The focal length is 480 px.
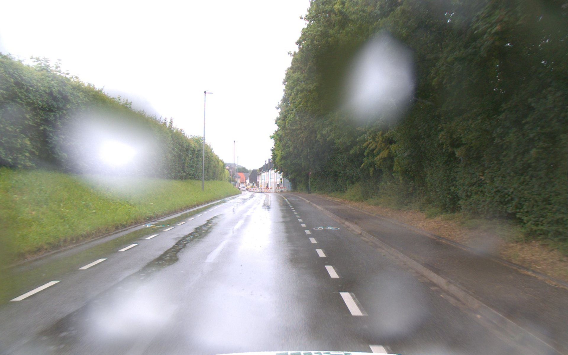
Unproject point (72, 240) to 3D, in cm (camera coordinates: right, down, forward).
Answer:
(-488, 141, 1079)

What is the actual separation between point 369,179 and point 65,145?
15.2 meters

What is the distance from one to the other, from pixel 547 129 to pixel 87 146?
656 inches

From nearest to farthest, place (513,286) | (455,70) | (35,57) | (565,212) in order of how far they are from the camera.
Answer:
1. (513,286)
2. (565,212)
3. (455,70)
4. (35,57)

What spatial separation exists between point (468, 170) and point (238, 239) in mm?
6179

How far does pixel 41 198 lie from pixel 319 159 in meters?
29.1

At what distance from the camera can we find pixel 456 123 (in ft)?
39.1

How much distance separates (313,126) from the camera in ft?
111

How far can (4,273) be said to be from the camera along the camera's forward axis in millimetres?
8113

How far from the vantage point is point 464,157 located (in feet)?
38.8

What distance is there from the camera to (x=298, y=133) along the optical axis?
117 feet

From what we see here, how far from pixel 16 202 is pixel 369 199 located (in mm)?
17227

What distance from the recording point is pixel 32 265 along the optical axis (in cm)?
898

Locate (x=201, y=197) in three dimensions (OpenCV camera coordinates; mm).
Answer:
(-5876, 1473, 31989)

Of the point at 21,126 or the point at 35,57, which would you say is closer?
the point at 21,126

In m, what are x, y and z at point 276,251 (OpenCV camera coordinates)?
(-0.26, 1.54, 9.96)

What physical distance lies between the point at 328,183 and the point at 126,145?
59.1ft

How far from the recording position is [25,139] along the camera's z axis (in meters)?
15.1

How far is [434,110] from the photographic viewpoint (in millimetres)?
14810

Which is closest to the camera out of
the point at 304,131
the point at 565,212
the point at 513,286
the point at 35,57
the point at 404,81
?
the point at 513,286

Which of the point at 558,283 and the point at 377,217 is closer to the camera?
the point at 558,283

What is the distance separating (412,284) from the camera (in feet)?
22.9
